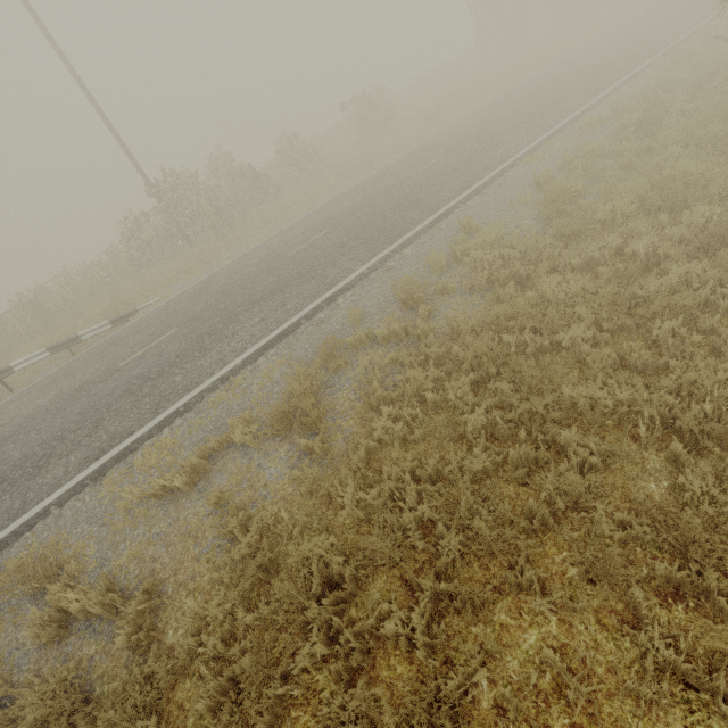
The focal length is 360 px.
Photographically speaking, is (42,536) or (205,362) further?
(205,362)

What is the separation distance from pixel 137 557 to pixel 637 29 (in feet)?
103

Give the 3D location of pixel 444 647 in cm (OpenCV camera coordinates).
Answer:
(73, 260, 333)

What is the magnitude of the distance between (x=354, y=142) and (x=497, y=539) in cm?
2738

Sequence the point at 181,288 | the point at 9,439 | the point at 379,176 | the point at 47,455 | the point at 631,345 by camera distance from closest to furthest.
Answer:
the point at 631,345 < the point at 47,455 < the point at 9,439 < the point at 181,288 < the point at 379,176

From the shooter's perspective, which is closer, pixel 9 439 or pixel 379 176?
pixel 9 439

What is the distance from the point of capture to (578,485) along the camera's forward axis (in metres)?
3.46

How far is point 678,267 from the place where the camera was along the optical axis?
5109mm

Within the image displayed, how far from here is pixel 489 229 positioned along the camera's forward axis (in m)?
7.71

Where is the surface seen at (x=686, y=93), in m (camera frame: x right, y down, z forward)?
(9.14, -7.66, 10.32)

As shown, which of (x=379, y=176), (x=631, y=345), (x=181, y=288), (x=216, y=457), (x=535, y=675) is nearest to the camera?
(x=535, y=675)

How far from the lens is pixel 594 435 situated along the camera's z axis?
432 centimetres

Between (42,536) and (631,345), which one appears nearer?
(631,345)

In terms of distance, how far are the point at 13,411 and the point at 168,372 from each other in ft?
18.3

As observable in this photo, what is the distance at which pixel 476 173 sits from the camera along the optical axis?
11648 millimetres

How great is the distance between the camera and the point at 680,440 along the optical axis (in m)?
3.94

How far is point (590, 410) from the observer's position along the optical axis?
180 inches

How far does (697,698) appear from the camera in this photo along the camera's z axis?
2615 mm

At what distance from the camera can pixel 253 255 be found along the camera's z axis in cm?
1348

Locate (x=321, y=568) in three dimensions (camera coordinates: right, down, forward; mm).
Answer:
(-461, 2208, 3936)

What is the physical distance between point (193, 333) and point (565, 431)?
896 centimetres
